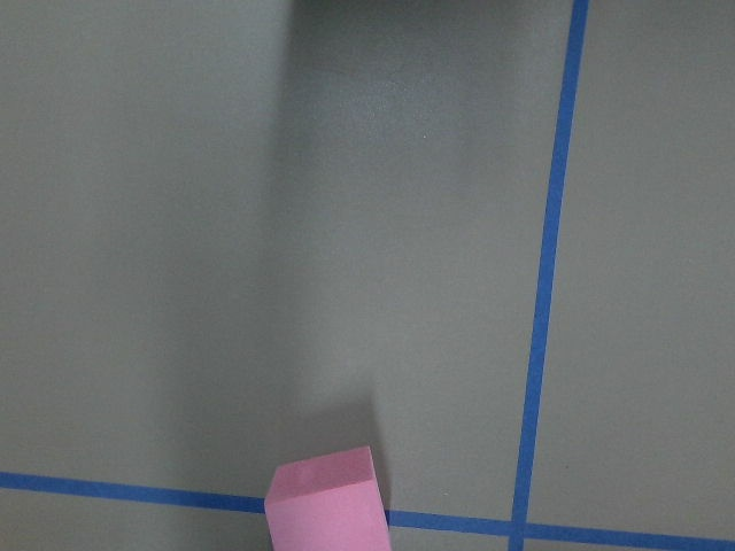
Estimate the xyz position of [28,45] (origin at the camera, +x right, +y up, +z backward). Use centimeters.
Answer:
(-21.6, 14.5, -33.5)

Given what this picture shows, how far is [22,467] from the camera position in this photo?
0.334 meters

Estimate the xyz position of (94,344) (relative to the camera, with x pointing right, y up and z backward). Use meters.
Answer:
(-0.173, -0.045, -0.336)

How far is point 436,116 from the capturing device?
342 mm

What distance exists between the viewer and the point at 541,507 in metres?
0.343

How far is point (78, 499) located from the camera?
0.335m

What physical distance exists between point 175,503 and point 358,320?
165 millimetres

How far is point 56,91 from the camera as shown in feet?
1.101

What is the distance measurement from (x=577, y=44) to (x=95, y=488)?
421 millimetres

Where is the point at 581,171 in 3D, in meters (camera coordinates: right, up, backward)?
(0.139, 0.066, -0.344)

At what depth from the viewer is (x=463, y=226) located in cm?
34.2

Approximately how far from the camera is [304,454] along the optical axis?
0.339 meters

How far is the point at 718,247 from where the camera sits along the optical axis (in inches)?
13.64

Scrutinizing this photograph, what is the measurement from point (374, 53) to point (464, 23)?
61 mm

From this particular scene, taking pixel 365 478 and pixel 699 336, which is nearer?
pixel 365 478

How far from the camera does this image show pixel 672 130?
346 millimetres

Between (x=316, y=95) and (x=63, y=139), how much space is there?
0.163 metres

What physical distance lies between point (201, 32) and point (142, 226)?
0.130m

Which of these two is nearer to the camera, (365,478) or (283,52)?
(365,478)

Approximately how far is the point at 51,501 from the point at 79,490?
0.019 metres

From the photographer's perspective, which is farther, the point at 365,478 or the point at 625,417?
the point at 625,417
